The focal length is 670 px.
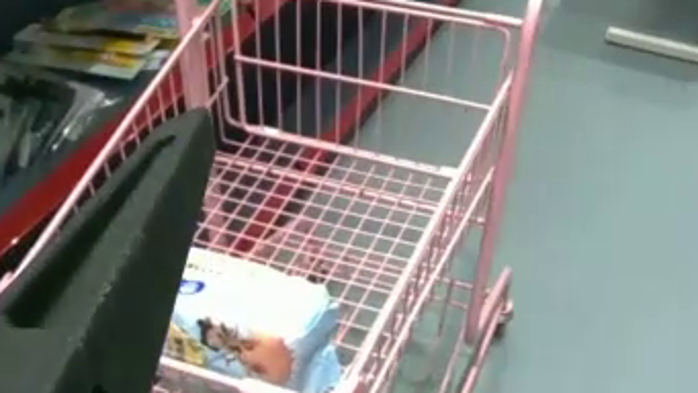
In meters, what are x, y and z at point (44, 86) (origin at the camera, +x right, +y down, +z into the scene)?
(-0.452, -0.165, 1.030)

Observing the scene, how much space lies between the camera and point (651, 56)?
1693mm

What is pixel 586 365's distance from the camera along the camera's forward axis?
117.7cm

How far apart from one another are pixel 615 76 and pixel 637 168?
0.313m

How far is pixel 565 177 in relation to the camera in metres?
1.457

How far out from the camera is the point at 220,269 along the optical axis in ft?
1.891

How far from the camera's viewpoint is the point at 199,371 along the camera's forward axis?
53.3 cm

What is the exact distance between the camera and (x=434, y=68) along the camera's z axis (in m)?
1.729

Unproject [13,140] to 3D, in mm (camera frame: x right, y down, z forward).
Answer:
(-453, -78, 946)

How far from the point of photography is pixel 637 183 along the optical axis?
4.707 ft

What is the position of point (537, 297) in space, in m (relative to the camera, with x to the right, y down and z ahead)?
(0.365, 0.196, 1.273)

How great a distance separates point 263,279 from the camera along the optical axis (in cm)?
57.2

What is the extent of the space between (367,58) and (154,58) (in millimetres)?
642

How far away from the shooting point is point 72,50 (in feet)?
3.668
